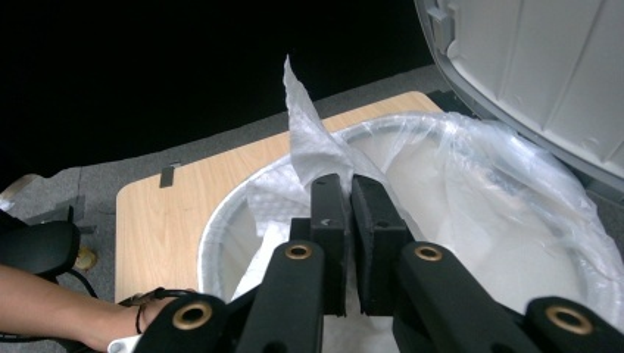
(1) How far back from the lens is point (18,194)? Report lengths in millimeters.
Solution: 1451 millimeters.
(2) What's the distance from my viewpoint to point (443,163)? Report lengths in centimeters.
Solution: 24.0 centimeters.
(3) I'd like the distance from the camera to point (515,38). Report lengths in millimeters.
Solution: 164 millimeters.
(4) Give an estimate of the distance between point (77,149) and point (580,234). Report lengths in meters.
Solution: 1.454 meters.
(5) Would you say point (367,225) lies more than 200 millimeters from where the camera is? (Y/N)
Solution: N.
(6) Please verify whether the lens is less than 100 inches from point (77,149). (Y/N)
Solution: Y.
